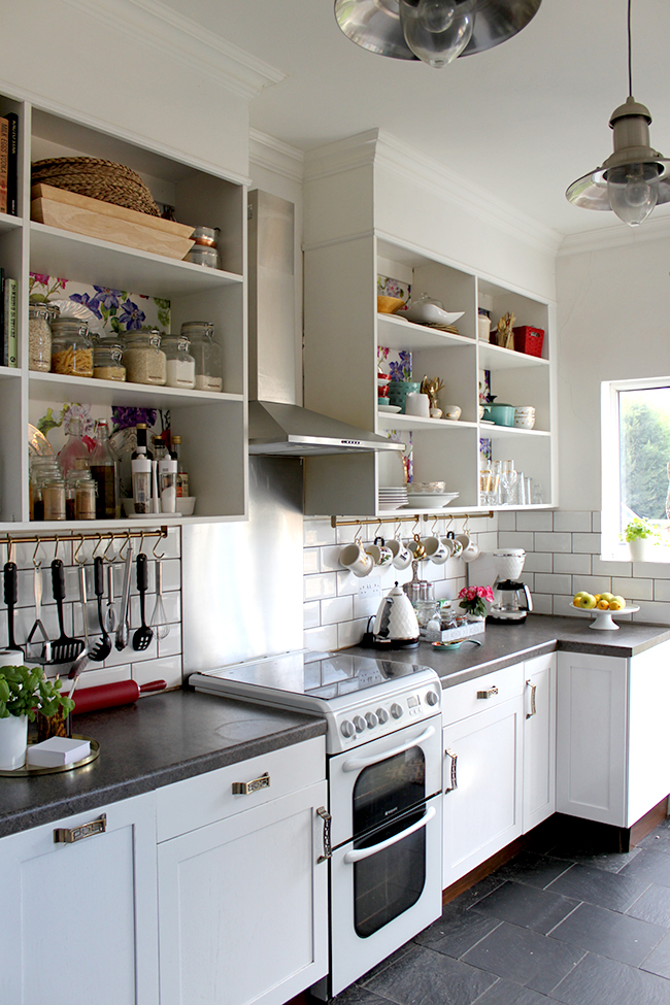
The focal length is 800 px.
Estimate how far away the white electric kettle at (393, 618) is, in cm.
324.8
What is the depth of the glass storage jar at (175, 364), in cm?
235.7
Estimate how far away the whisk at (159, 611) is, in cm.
256.4
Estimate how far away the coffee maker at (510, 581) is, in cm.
389.3
